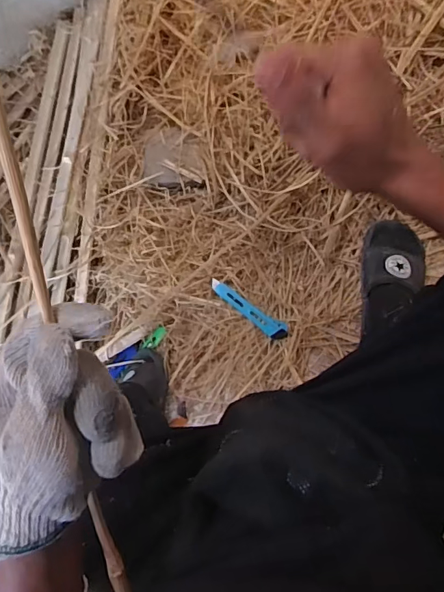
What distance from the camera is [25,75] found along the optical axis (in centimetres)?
89.9

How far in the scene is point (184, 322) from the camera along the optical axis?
81.4cm

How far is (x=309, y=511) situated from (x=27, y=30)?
0.937 m

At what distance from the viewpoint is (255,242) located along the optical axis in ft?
2.576

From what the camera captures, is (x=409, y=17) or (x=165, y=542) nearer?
(x=165, y=542)

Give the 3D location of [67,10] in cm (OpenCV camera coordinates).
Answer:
(-29.3, -54.1, 89.8)

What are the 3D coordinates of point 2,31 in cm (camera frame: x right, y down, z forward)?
(-38.8, -46.7, 83.7)

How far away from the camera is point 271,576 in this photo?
15.28 inches

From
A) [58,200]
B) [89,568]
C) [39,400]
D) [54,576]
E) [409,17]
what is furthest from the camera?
[58,200]

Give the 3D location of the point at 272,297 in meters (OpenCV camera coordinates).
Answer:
(0.088, 0.003, 0.800)

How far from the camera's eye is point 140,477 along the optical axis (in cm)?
44.7

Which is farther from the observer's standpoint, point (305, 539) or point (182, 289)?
point (182, 289)

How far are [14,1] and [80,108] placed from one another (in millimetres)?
194

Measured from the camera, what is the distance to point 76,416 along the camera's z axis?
0.901 ft

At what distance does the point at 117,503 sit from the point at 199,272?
438 mm

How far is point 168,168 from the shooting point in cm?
81.9

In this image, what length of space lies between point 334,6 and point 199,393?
675 mm

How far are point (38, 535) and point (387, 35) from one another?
80.8 cm

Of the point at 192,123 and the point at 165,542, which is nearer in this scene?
the point at 165,542

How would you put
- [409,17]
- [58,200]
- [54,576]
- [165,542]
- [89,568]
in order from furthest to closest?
[58,200] → [409,17] → [165,542] → [89,568] → [54,576]

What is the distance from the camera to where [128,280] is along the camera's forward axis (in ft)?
2.698

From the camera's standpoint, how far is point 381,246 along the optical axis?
0.751m

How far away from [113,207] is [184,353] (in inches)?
11.42
